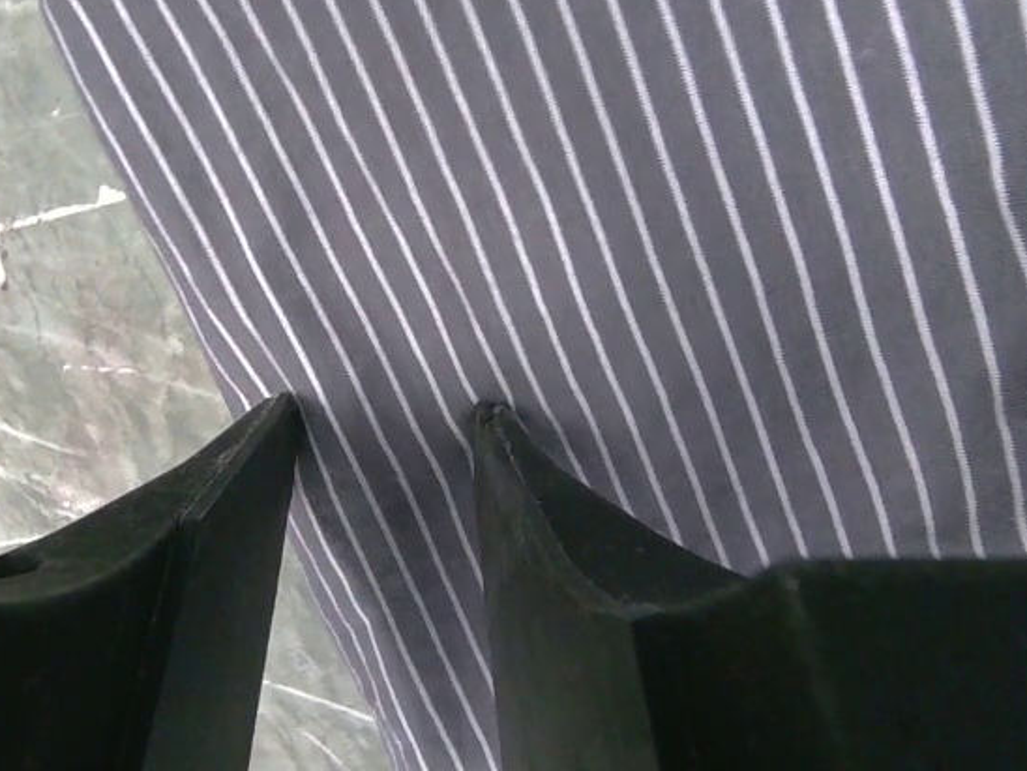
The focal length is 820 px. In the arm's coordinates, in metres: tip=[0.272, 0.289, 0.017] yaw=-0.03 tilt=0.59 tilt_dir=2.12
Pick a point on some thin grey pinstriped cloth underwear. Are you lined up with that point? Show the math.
Thin grey pinstriped cloth underwear: pixel (679, 156)
Spot straight below the gripper: (381, 415)
Error right in the image ~ 0.047 m
Error up in the image ~ 0.050 m
Image right, in the arm's axes = (cos(yaw), sin(yaw)) = (cos(-0.03), sin(-0.03)) = (1.000, -0.030)
Image up, in the arm's axes = (-sin(yaw), cos(yaw)) = (0.030, 1.000)
Move = error right * image right + error up * image up = 0.047 * (1.000, -0.030) + 0.050 * (0.030, 1.000) = (0.049, 0.049) m
Target = tip + move = (0.272, 0.289) + (0.049, 0.049) = (0.321, 0.338) m
Distance to move = sqrt(0.049**2 + 0.049**2) = 0.069 m
Lined up (within 0.02 m)? 0.069 >= 0.02, so no
